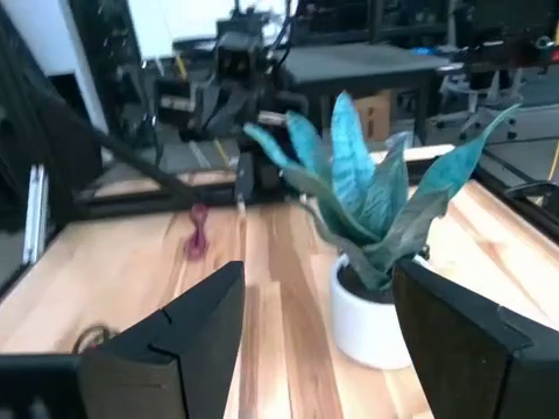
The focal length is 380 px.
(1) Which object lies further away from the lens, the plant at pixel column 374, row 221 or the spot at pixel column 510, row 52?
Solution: spot at pixel column 510, row 52
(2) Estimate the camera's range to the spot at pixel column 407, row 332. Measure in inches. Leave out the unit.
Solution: 3.7
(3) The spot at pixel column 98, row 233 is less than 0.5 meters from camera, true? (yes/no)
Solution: no
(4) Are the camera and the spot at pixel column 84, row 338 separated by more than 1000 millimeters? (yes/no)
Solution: no
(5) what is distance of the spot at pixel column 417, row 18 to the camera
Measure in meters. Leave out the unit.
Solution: 3.363
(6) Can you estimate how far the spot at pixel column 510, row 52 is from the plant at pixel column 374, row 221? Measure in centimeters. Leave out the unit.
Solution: 222.5
